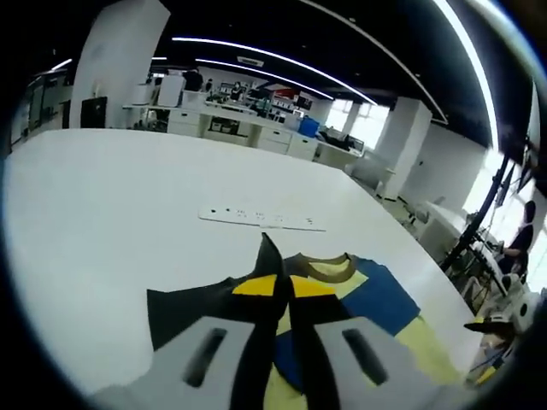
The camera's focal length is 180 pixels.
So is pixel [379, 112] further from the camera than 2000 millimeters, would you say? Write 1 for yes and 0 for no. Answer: 1
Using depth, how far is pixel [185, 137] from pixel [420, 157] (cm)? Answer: About 542.4 centimeters, straight-line.
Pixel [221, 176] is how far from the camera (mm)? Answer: 507 millimeters, roughly.
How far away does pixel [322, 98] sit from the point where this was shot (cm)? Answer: About 623.3 centimeters.
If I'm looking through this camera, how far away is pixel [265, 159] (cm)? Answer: 77.3 centimeters.
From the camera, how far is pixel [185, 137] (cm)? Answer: About 73.7 centimeters.
